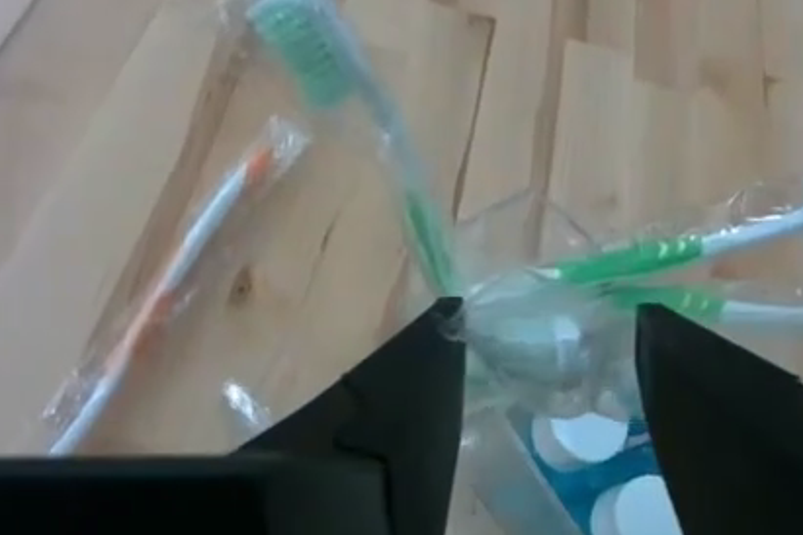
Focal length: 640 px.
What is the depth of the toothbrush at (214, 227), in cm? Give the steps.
Physical size ≈ 14.3 cm
Edges: (88, 394), (291, 127)
Apparent size = √((291 − 88)² + (394 − 127)²) = 335 px
Distance from the camera = focal length × physical size ÷ apparent size = 640 × 14.3 ÷ 335 = 27.3 cm
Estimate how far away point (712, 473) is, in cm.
7.7
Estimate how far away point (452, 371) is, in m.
0.087
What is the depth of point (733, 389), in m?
0.074
